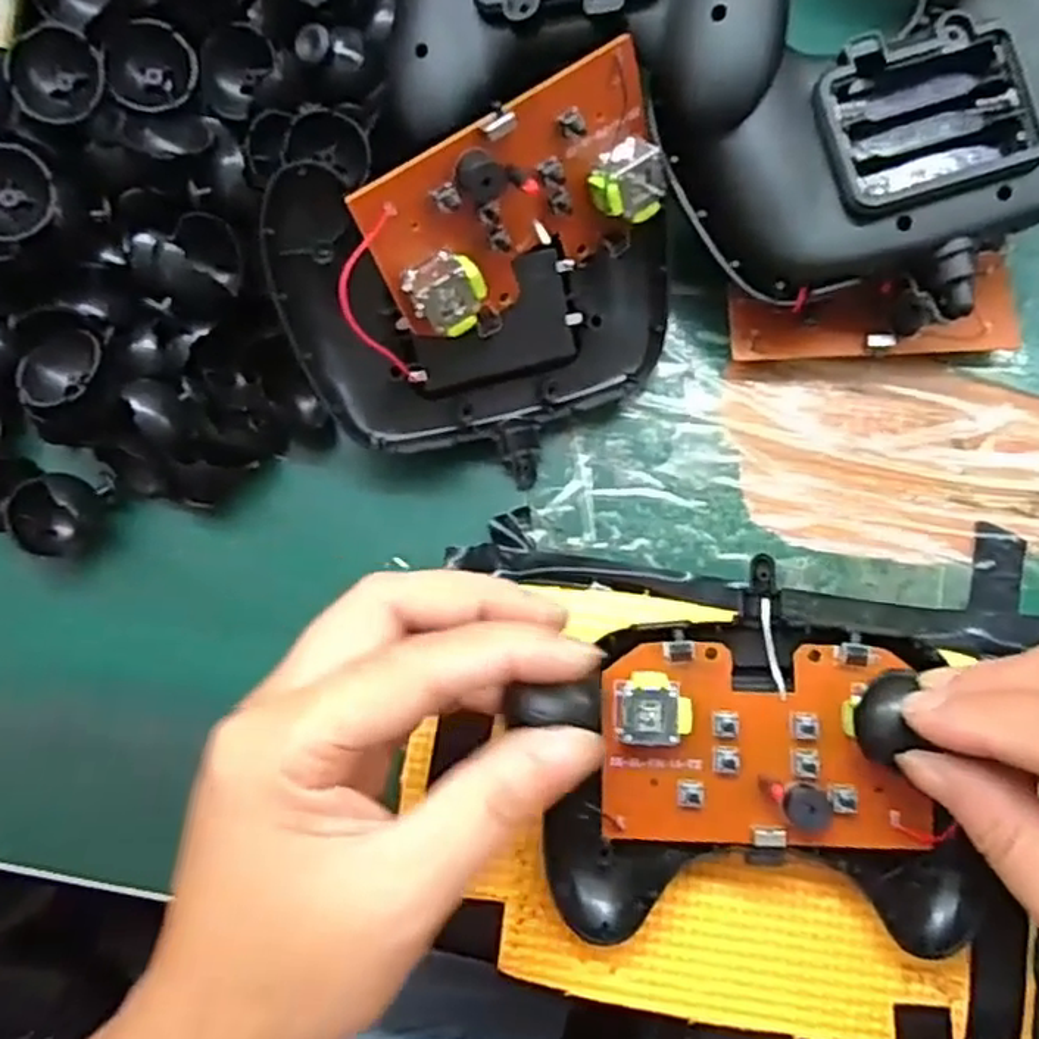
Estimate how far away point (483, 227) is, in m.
0.24
